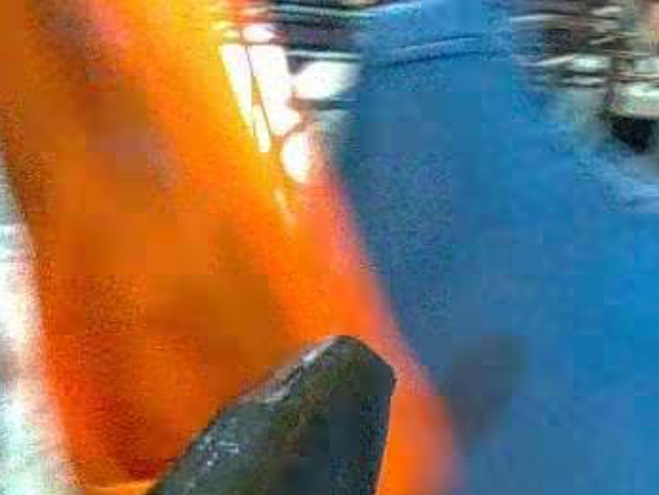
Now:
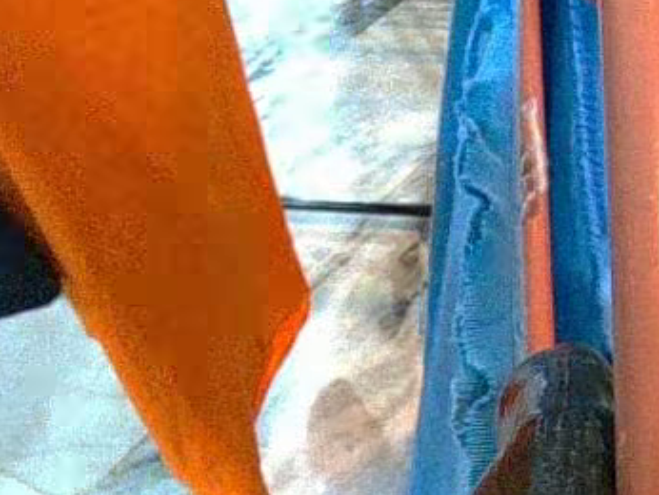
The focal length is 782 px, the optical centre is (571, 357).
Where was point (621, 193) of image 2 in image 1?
moved
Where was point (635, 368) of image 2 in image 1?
moved
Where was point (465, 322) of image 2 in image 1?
moved
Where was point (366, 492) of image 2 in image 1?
out of view
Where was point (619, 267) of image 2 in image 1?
moved
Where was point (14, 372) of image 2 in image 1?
out of view
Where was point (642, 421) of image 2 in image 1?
moved
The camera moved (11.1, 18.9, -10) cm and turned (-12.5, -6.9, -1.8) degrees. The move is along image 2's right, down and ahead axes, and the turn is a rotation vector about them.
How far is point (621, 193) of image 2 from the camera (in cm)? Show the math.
Same point in image 1: it moved, so can't triangulate
Estimated depth ≈ 7.5 cm
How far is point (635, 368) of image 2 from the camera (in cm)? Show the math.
Same point in image 1: it moved, so can't triangulate
Estimated depth ≈ 6.8 cm
